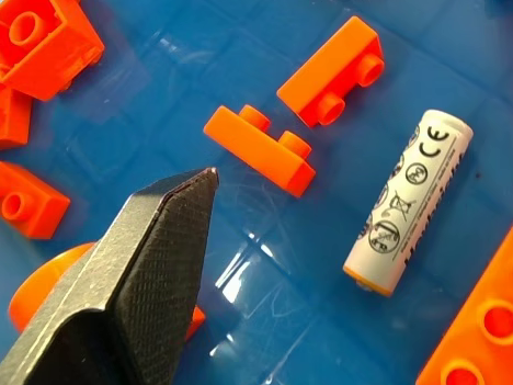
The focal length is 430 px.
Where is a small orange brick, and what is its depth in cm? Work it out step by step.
Pixel: (331, 86)
Edges: (297, 115), (378, 34)
Span in pixels = √((378 − 297)² + (115 − 34)²) = 115 px
True span ≈ 3.3 cm
Distance = focal length × true span / span in pixels = 430 × 3.3 / 115 = 12.3 cm
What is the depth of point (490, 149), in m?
0.12
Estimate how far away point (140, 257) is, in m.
0.07
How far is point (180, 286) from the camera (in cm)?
7.7
